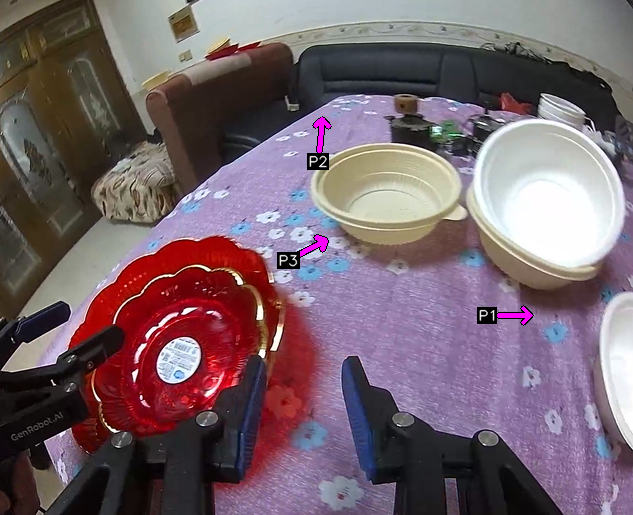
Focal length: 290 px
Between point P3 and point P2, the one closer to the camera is point P3.
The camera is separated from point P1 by 18.6 cm.
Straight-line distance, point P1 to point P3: 20.5 cm.
